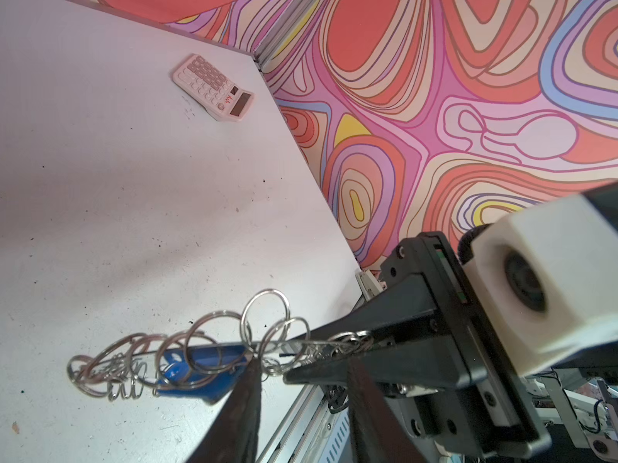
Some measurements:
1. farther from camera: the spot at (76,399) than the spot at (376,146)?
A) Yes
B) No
B)
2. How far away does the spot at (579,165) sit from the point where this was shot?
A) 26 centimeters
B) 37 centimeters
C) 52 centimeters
C)
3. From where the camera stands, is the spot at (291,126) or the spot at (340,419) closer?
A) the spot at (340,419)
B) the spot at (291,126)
A)
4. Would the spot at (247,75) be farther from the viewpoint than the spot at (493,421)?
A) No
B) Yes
B)
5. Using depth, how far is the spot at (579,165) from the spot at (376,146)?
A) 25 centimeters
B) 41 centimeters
B)
